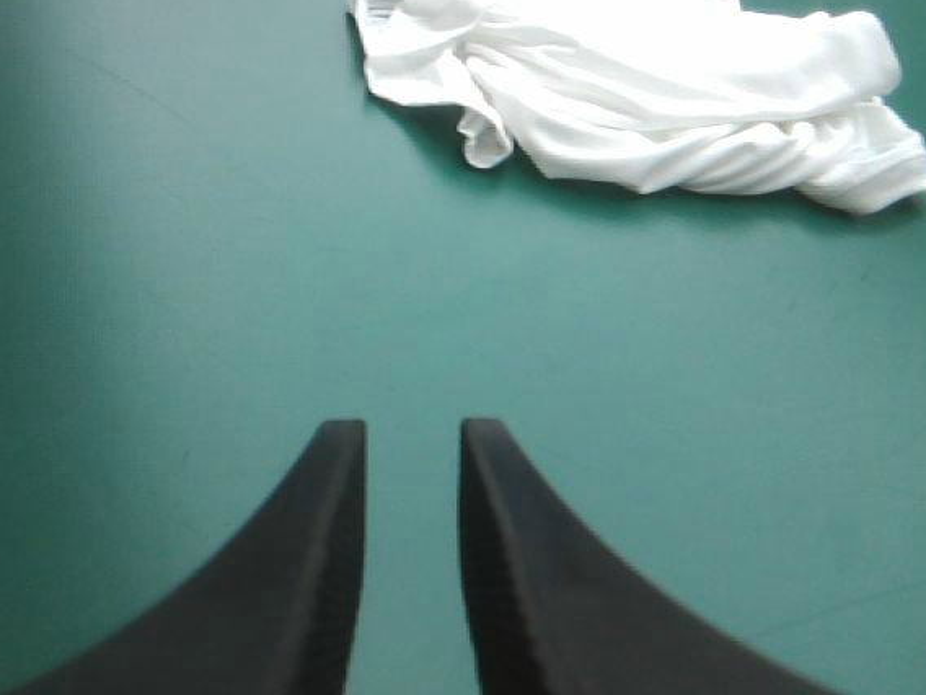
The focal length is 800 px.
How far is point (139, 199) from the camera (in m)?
0.40
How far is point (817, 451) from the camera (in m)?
0.34
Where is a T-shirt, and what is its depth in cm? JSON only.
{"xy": [630, 59], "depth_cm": 48.5}
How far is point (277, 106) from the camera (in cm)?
46.8
